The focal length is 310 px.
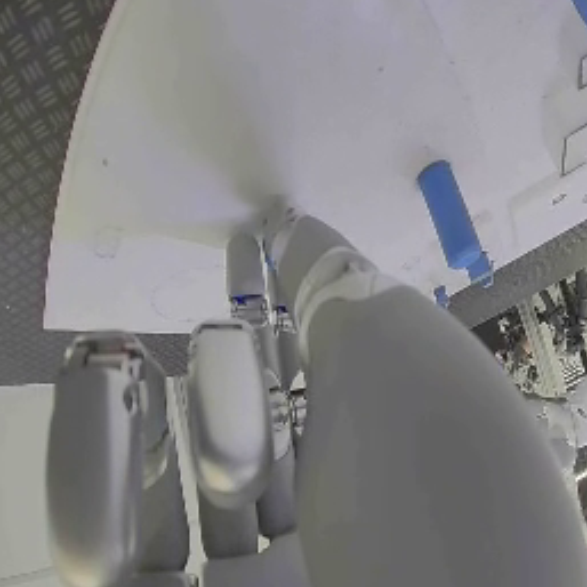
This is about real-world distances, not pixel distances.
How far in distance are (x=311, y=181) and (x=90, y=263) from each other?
4.31 inches

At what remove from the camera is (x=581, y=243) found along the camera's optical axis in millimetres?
329

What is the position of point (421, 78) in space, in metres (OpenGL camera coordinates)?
(0.042, 0.062, -0.094)

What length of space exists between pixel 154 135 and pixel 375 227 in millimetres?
120

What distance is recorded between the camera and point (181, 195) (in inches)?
4.68

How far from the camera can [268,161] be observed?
0.115 m

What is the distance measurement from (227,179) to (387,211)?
0.085 m

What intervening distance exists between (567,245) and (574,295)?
481 millimetres

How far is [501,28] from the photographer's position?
0.255 ft

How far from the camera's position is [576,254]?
0.374 meters

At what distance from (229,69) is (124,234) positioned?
7.7cm

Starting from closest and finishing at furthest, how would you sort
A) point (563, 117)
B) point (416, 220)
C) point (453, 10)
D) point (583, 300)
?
1. point (453, 10)
2. point (563, 117)
3. point (416, 220)
4. point (583, 300)

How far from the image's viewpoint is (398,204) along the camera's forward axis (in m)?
0.156

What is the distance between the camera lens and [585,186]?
0.169 metres

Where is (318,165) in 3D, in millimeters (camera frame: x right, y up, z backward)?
(9, 41, -121)

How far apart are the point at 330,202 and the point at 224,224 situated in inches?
1.91

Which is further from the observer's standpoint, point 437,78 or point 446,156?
point 446,156

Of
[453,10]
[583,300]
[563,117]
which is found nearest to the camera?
[453,10]

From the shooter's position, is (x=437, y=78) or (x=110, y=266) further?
(x=110, y=266)

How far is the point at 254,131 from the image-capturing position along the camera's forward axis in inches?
4.06

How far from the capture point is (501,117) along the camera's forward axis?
11.4cm

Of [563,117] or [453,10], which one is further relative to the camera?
[563,117]

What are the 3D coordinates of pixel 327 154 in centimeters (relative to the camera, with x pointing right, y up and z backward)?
(1.2, 4.4, -11.7)
